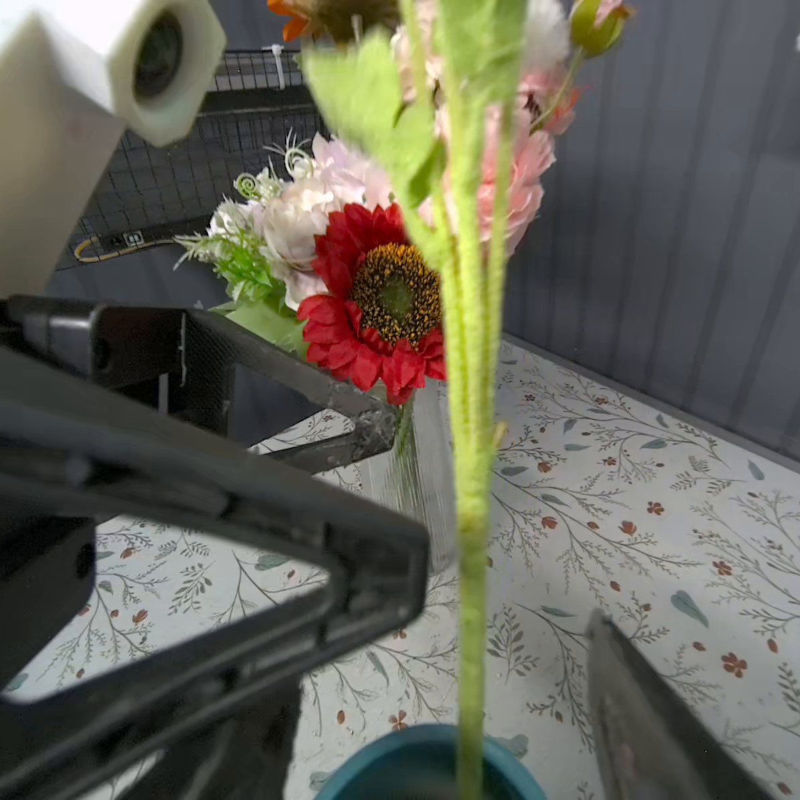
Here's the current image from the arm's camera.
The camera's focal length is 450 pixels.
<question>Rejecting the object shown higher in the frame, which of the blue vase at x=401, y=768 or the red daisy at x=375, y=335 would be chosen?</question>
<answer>The blue vase.</answer>
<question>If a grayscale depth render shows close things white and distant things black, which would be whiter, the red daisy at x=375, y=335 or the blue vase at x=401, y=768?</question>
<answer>The blue vase.</answer>
